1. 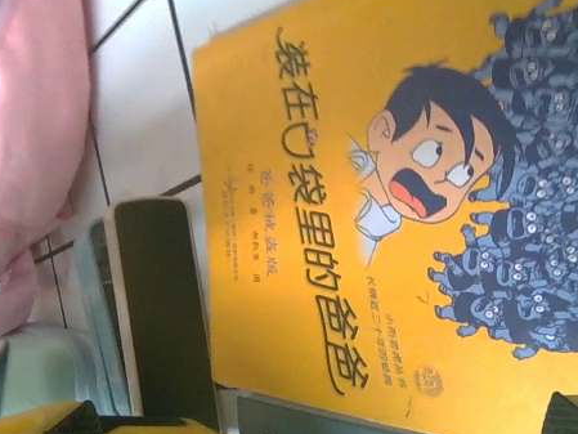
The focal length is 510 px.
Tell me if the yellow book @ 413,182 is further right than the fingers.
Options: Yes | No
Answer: Yes
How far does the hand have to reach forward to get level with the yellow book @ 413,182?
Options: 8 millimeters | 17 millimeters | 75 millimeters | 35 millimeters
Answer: 75 millimeters
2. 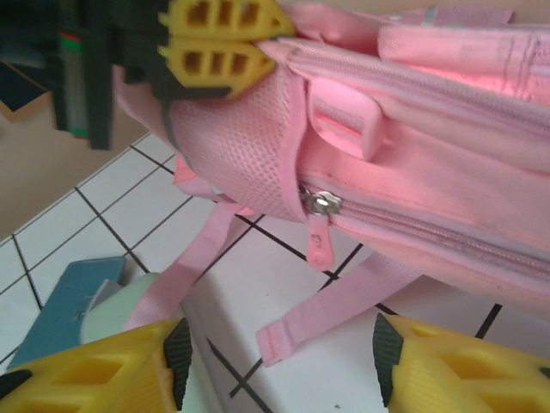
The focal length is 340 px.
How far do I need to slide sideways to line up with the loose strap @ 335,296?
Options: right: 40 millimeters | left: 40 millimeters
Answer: right: 40 millimeters
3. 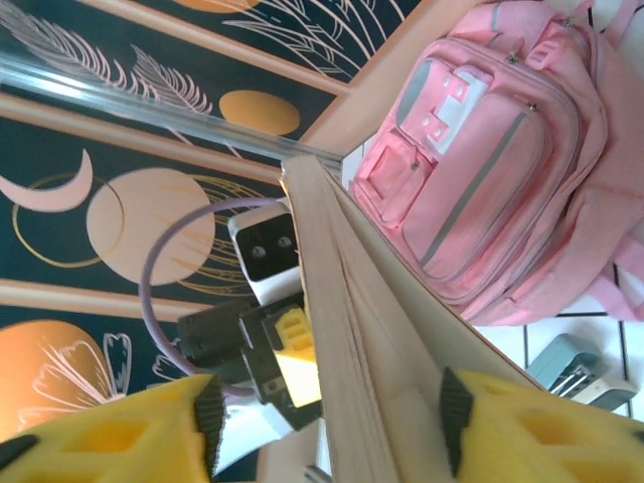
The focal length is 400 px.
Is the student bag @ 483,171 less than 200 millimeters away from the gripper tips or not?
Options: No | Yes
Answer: No
